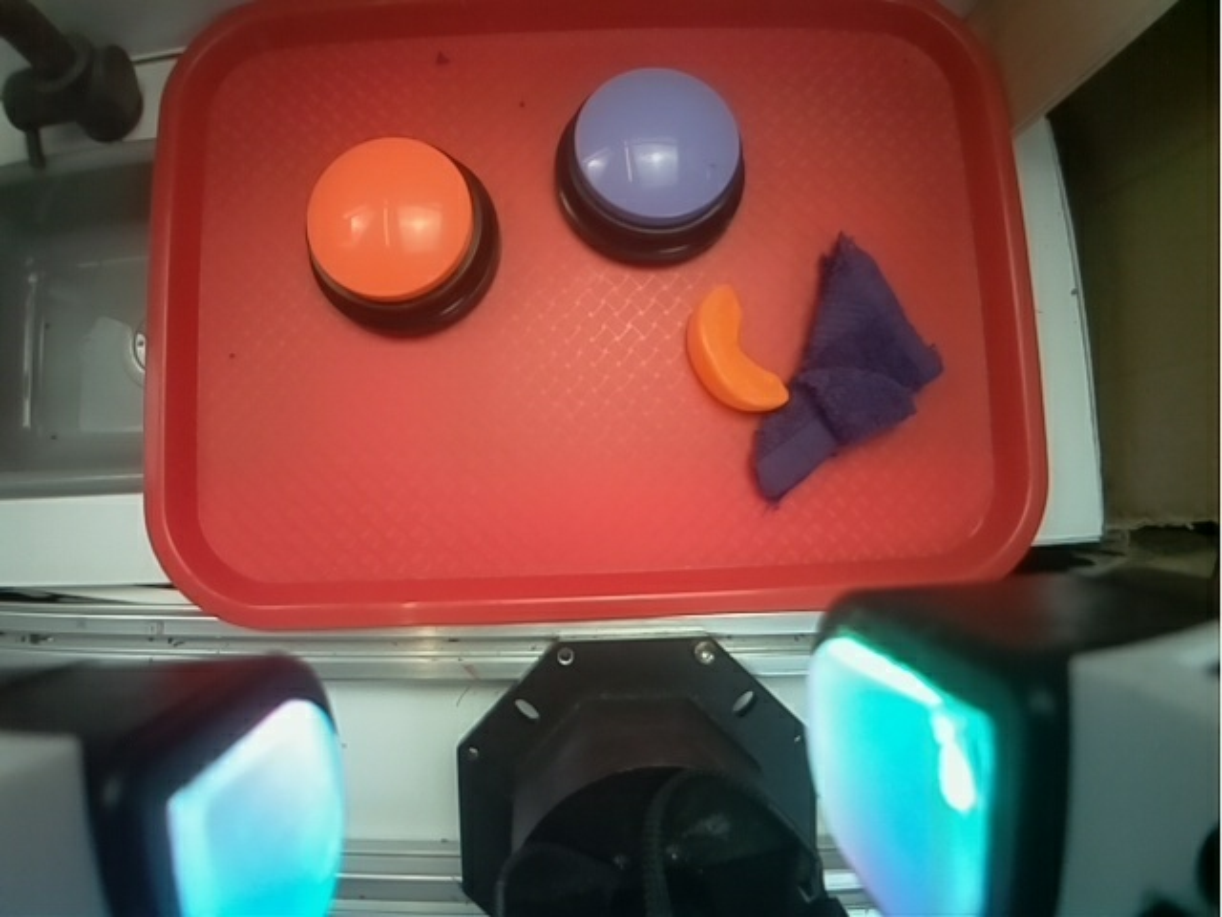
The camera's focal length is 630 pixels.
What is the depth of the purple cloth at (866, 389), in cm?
27.5
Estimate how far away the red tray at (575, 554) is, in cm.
29.5
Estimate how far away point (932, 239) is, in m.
0.297
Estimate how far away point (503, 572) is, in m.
0.286
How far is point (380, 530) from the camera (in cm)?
28.6
